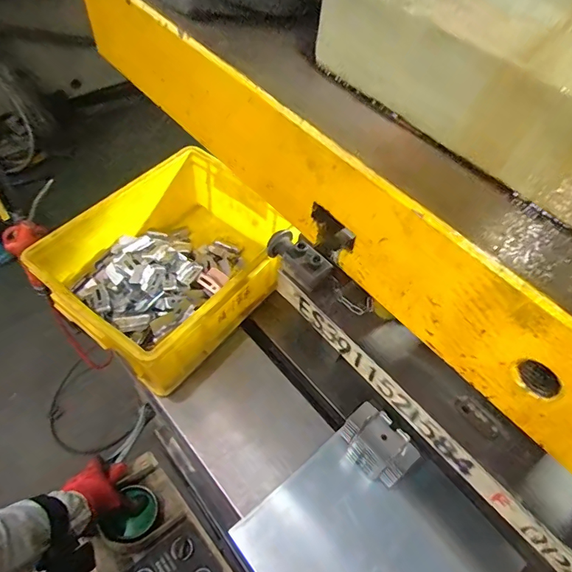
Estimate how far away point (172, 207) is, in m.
0.64
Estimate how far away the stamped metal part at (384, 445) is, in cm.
58.9
